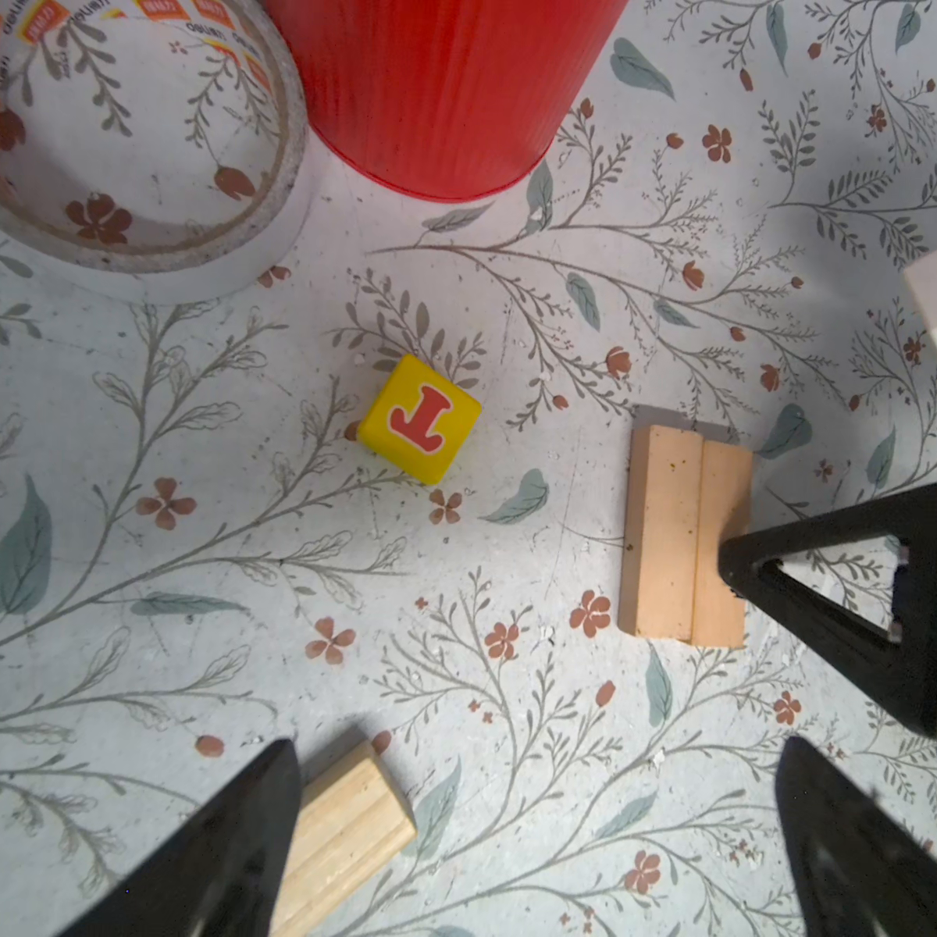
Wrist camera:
How do I get the yellow block at (419, 421) to the location of the red cylindrical pencil cup at (439, 86)? Answer in camera directions: left/right, up/down, forward/back.
Answer:
right: 1.1 cm; up: 8.1 cm; back: 2.5 cm
With an aperture of 4 cm, is the gripper wide enough for the yellow block at (419, 421)? Reply YES or NO.
Answer:
YES
